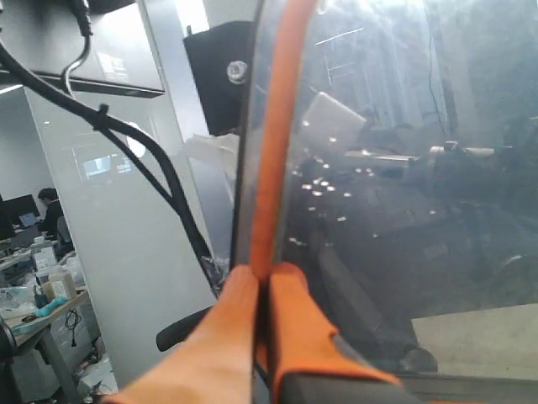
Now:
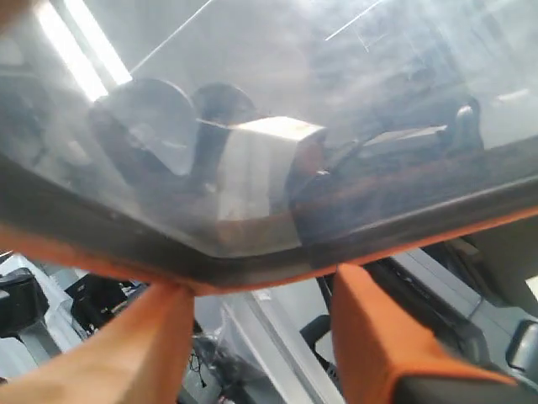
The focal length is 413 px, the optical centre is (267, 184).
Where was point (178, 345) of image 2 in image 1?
on the gripper
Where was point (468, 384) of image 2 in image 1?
on the gripper
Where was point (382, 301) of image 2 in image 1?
on the gripper
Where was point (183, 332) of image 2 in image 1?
on the gripper
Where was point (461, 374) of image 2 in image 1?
on the gripper
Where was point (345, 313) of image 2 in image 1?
on the gripper
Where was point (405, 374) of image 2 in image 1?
on the gripper
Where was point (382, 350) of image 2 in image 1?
on the gripper
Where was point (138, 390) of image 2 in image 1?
on the gripper
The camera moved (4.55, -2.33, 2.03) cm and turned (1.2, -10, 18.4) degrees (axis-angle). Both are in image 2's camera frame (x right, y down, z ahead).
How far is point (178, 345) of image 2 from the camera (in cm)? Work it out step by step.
In image 1: it moves with the camera, so can't triangulate
Depth by eye: about 10.2 cm
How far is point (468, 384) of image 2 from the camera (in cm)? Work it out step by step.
In image 1: it moves with the camera, so can't triangulate
Depth by eye: about 6.5 cm
